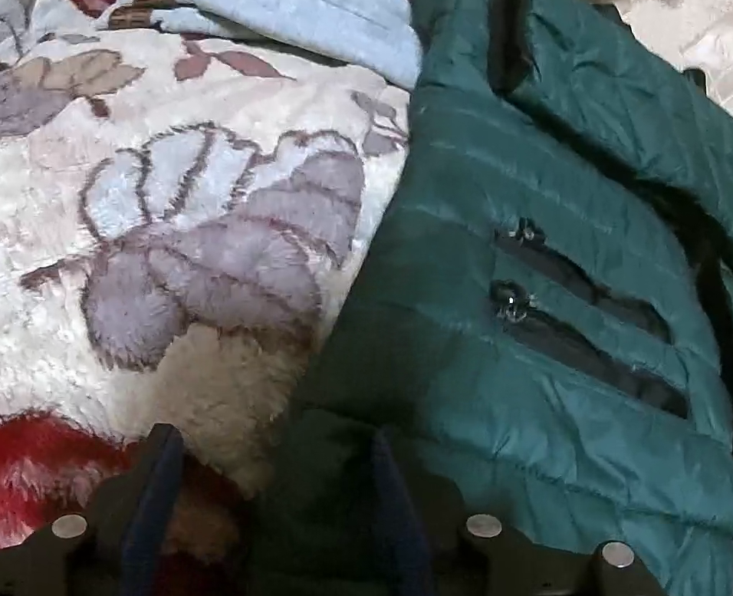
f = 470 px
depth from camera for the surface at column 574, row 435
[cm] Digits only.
14.4
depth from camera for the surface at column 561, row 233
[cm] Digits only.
20.8
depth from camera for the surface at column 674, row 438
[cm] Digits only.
15.5
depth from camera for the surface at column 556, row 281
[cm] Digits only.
18.7
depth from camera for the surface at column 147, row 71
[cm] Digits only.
23.4
